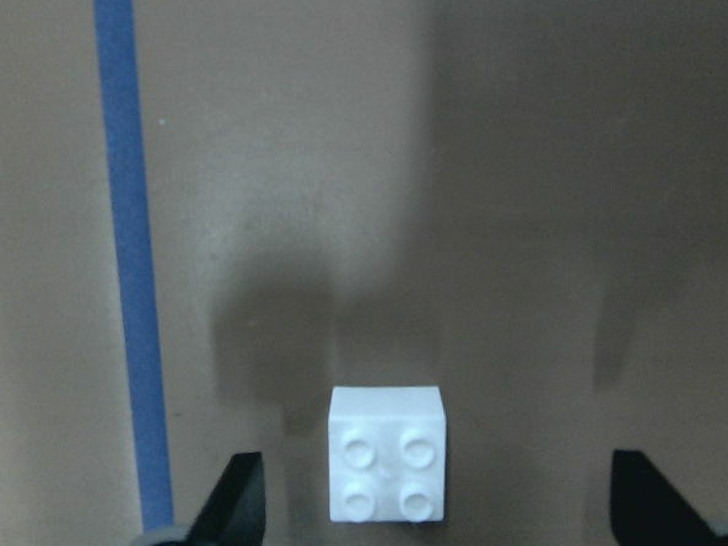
> Work out how far the block is from the camera's viewpoint.
(A) 8.2cm (B) 16.3cm (C) 64.2cm (D) 32.3cm
(B)
> Give the up/down error between the gripper's forward axis and the block, measured in the wrist camera view.
down: 0.5cm
> In this wrist-cam shot, is the block on the left or the right side of the fingers?
(A) right (B) left
(B)
